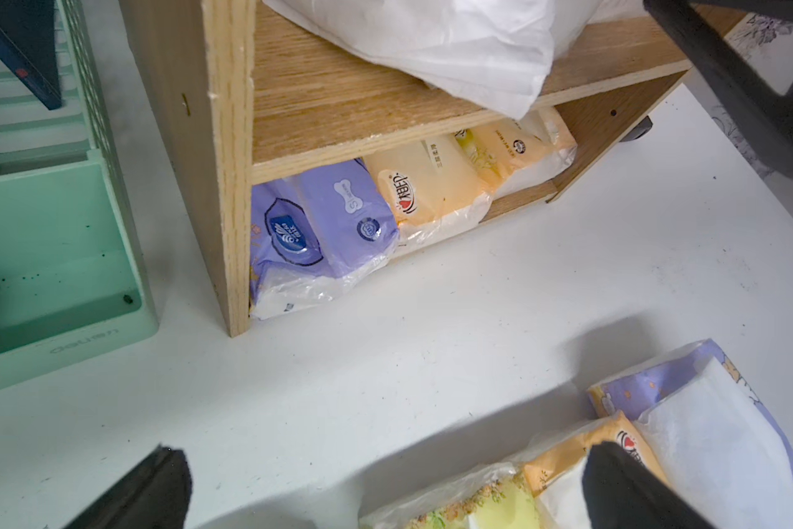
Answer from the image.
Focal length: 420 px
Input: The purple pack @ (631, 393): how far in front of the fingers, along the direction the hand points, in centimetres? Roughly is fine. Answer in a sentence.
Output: The remaining forward travel before the fingers are even with the purple pack @ (631, 393) is 15 centimetres.
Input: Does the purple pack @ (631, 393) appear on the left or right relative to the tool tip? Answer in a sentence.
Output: To bring the tool in line with the purple pack @ (631, 393), nudge it right.
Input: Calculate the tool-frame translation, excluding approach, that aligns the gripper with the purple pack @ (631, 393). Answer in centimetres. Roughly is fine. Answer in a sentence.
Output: To center the purple pack @ (631, 393) on the tool axis, the gripper moves 17 centimetres to the right and 14 centimetres down.
